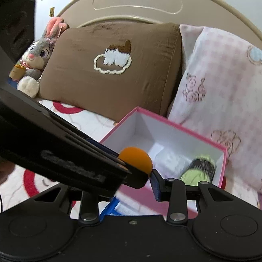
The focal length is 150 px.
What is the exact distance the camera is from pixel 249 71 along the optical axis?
0.260 m

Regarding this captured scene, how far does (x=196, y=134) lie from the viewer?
0.380m

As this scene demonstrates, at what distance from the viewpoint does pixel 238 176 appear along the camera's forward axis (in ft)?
1.235

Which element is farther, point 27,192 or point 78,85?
point 78,85

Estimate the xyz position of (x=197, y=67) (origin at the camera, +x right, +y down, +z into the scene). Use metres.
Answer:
(0.172, -0.167, 0.342)

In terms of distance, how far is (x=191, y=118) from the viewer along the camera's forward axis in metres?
0.406

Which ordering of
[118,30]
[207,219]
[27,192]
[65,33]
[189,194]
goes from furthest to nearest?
[65,33] > [118,30] > [27,192] > [189,194] > [207,219]

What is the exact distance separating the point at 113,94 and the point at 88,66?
0.499ft

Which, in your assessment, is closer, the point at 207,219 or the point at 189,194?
the point at 207,219

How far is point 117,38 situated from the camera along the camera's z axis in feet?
1.436

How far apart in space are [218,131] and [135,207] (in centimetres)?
30.8

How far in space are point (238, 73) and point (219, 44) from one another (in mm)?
85

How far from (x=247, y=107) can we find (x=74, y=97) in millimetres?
605

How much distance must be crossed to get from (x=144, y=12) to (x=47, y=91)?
0.538 m

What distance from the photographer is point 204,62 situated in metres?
0.322

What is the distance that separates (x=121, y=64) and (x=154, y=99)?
151 millimetres

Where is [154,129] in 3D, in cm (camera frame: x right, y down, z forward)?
(7.2, -0.5, 45.6)

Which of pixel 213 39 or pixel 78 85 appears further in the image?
pixel 78 85

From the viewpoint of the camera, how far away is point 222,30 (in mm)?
275

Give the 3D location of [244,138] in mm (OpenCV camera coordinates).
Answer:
(320, 15, 336)

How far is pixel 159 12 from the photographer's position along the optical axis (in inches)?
15.30

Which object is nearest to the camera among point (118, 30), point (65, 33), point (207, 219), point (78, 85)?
point (207, 219)

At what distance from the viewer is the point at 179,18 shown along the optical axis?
36.5cm
